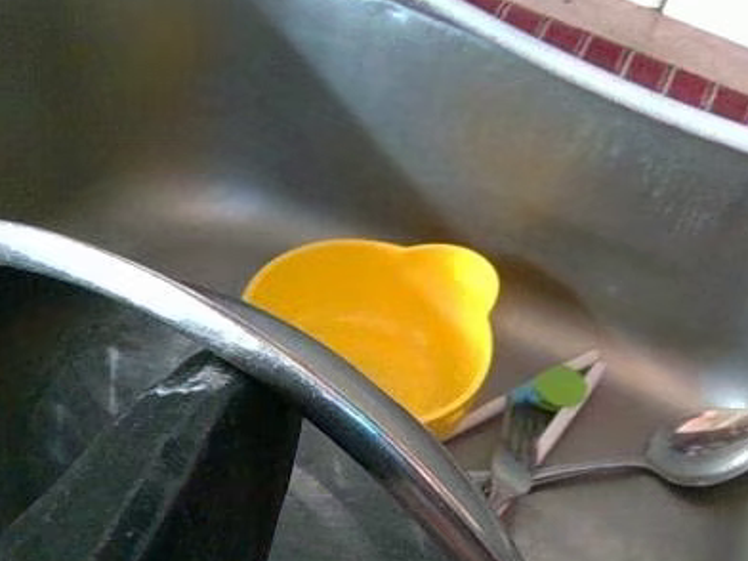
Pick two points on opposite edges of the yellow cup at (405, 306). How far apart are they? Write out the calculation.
Physical span ~ 9.2 cm
Opposite edges: (312, 242), (491, 366)
Span in pixels = sqrt((491 - 312)**2 + (366 - 242)**2) = 218 px
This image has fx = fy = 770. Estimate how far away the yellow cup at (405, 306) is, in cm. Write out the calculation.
Depth = focal length * physical span / span in pixels = 770 * 9.2 / 218 = 32.5 cm
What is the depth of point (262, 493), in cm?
8.2
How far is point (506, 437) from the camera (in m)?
0.344
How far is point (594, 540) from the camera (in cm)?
32.4
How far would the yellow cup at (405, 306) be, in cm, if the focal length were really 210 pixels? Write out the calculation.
Depth = focal length * physical span / span in pixels = 210 * 9.2 / 218 = 8.9 cm
